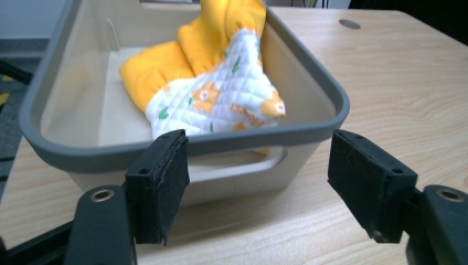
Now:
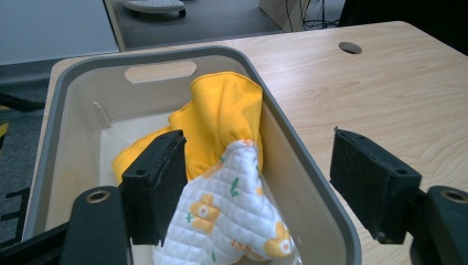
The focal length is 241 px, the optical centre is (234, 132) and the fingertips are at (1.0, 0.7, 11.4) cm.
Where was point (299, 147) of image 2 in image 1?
[297, 45]
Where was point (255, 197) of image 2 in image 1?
[255, 67]
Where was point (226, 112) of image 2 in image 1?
[233, 9]
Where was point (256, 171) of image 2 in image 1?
[257, 52]
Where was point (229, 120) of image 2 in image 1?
[234, 14]
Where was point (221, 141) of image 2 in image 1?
[226, 35]
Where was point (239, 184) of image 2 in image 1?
[240, 61]
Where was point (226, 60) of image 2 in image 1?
out of view
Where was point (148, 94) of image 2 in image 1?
[158, 22]
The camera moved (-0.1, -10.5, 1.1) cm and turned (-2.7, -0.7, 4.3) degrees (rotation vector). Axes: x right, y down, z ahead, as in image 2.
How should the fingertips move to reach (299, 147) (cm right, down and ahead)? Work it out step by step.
Same point in image 1: (297, 45)
Lens distortion: small
With the camera's turn undone = (297, 45) rotated by (2.7, 0.7, -4.3) degrees = (294, 27)
Disparity in y = 27 - 147 = -120 px
Pixels from centre = 27 - 132 = -105 px
Depth = (focal length · move down - pixels from centre · move ahead) / disparity = (241 · (-10.5) - (-105) · 1.1) / (-120) = (-2530.5 - (-115.5)) / (-120) = -2415 / (-120) = 20.1 cm
Right of the camera = (x - centre x) · depth / focal length = (299 - 234) · 20.1 / 241 = 5.4 cm
Down from the camera = (y - centre y) · depth / focal length = (147 - 132) · 20.1 / 241 = 1.3 cm
From the fingertips = (right, down, depth) - fingertips = (5.4, 1.3, 20.1) - (1.0, 0.7, 11.4) = (4.4, 0.6, 8.7) cm
Would closing now pinch that exact spot? no
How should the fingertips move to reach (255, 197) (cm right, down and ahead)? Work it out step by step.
Same point in image 1: (255, 67)
Lens distortion: small
With the camera's turn undone = (255, 67) rotated by (2.7, 0.7, -4.3) degrees = (253, 53)
Disparity in y = 53 - 197 = -144 px
Pixels from centre = 53 - 132 = -79 px
Depth = (focal length · move down - pixels from centre · move ahead) / disparity = (241 · (-10.5) - (-79) · 1.1) / (-144) = (-2530.5 - (-86.9)) / (-144) = -2443.6 / (-144) = 17.0 cm
Right of the camera = (x - centre x) · depth / focal length = (255 - 234) · 17.0 / 241 = 1.5 cm
Down from the camera = (y - centre y) · depth / focal length = (197 - 132) · 17.0 / 241 = 4.6 cm
From the fingertips = (right, down, depth) - fingertips = (1.5, 4.6, 17.0) - (1.0, 0.7, 11.4) = (0.5, 3.9, 5.6) cm
Would closing now pinch that exact spot? no
